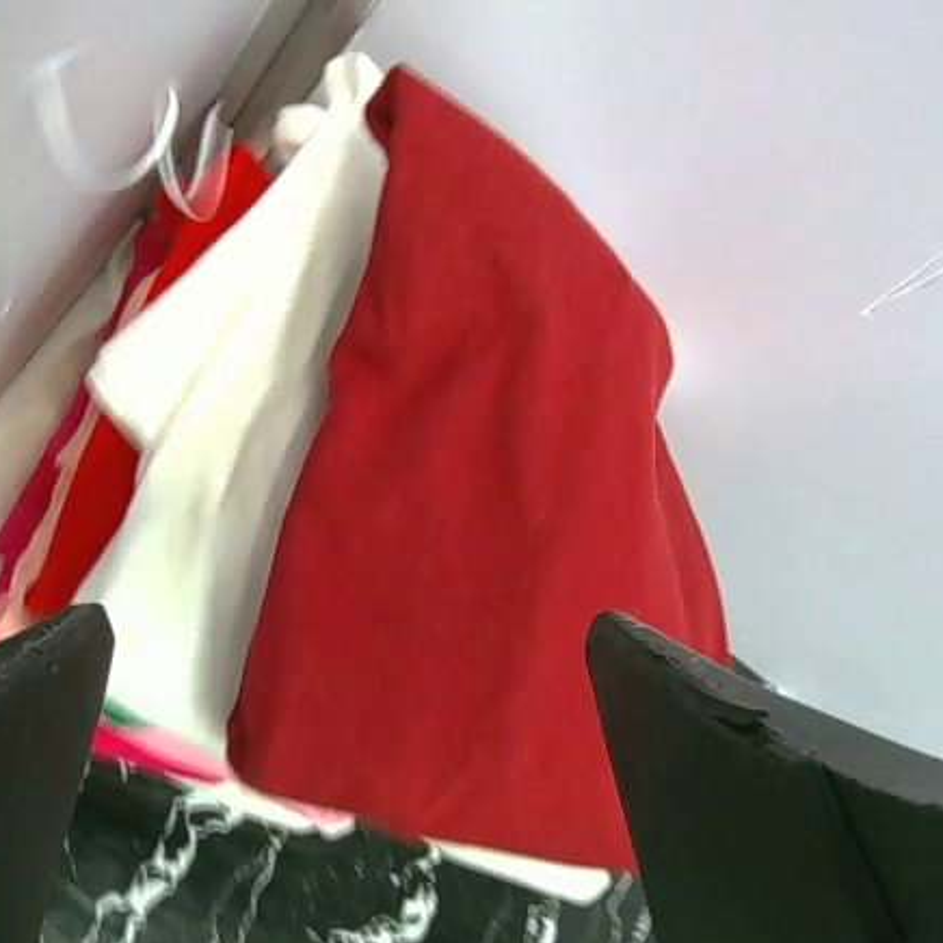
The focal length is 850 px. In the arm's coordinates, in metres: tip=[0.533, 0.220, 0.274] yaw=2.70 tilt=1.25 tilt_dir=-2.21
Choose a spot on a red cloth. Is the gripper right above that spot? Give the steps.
Red cloth: pixel (492, 498)
Where the gripper would land: (140, 705)
Gap right in the picture ≈ 0.083 m
Gap up in the picture ≈ 0.060 m
Picture right, in the arm's axes = (cos(yaw), sin(yaw)) = (cos(2.70), sin(2.70)) = (-0.904, 0.427)
Picture up, in the arm's axes = (-sin(yaw), cos(yaw)) = (-0.427, -0.904)
Move = gap right × picture right + gap up × picture up = 0.083 × (-0.904, 0.427) + 0.060 × (-0.427, -0.904) = (-0.101, -0.019) m
Target = tip + move = (0.533, 0.220) + (-0.101, -0.019) = (0.432, 0.201) m
Distance to move = √((-0.101)² + (-0.019)²) = 0.103 m
Lined up (within 0.02 m)? 0.103 ≥ 0.02, so no
